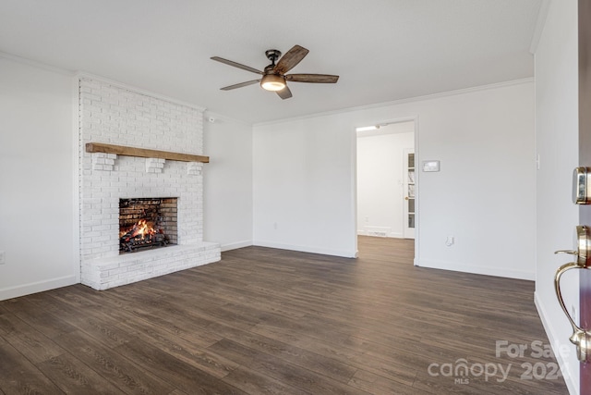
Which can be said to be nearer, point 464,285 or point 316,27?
point 316,27

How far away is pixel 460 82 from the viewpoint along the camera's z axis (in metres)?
4.02

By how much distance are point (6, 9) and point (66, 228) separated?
2323 millimetres

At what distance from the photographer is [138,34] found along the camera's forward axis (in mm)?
2814

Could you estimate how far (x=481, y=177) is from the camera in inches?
166

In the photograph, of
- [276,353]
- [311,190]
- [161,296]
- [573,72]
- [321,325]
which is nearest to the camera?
[573,72]

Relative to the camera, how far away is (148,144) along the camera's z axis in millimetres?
4488

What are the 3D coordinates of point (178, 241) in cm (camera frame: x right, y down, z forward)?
(-190, 72, 496)

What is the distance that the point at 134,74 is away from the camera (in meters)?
3.77

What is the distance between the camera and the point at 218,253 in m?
5.02

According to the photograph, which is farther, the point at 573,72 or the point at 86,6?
the point at 86,6

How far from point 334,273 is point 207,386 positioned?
269 centimetres

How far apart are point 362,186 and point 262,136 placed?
11.0 feet

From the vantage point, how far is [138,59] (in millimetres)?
3346

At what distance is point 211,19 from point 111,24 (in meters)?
0.89

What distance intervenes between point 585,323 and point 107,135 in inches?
185

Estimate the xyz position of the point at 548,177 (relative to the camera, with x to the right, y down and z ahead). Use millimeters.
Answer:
(1943, -156, 2334)

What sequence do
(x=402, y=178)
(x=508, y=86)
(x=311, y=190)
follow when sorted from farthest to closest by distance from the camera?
(x=402, y=178), (x=311, y=190), (x=508, y=86)

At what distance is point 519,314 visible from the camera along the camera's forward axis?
280 centimetres

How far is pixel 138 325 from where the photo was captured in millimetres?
2631

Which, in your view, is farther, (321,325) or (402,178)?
(402,178)

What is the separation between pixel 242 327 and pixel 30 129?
3247 millimetres

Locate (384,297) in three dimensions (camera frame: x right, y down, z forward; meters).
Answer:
(0.96, 1.08, 3.29)
